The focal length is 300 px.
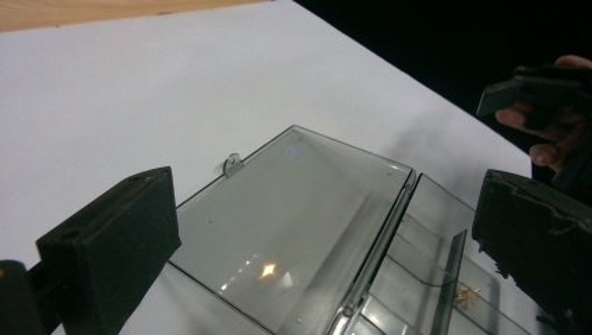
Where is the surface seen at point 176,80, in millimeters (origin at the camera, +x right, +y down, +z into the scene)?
(-117, -86, 297)

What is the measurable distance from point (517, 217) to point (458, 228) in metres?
0.22

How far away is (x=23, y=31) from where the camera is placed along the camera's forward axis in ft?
0.88

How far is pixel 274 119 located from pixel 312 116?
0.05 meters

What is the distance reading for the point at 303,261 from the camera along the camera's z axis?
214 millimetres

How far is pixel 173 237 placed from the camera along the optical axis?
0.271 ft

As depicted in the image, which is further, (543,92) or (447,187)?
(447,187)

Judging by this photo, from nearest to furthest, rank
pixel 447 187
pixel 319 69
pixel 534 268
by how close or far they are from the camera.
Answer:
pixel 534 268 < pixel 447 187 < pixel 319 69

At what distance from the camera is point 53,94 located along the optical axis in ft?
0.77

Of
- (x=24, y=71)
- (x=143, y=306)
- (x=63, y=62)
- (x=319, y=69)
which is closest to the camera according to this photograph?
(x=143, y=306)

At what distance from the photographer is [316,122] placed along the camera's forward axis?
33.1 centimetres

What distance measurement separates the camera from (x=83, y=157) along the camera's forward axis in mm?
208

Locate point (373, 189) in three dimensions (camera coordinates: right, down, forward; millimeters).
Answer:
(74, 20, 292)

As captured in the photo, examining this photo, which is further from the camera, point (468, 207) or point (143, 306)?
point (468, 207)

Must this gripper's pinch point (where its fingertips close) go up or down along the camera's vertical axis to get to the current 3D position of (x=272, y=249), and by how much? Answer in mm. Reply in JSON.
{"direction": "down", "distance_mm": 49}

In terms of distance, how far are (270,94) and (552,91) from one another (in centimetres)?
26.4

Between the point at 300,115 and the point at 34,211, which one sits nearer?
the point at 34,211

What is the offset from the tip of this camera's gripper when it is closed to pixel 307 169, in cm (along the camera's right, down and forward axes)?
(0.1, -0.6, 16.4)

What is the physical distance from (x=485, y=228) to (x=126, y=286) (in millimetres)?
87

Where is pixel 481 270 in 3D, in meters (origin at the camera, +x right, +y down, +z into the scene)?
(0.165, 0.091, 0.268)

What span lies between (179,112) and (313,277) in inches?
7.12

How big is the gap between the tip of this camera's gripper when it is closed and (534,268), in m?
0.07

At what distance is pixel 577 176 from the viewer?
28.4 centimetres

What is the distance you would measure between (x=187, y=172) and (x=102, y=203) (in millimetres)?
168

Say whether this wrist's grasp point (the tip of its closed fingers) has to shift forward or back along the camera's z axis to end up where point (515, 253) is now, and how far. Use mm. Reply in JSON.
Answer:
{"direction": "back", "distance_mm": 44}

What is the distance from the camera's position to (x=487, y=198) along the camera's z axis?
76mm

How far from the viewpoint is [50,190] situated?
0.19 m
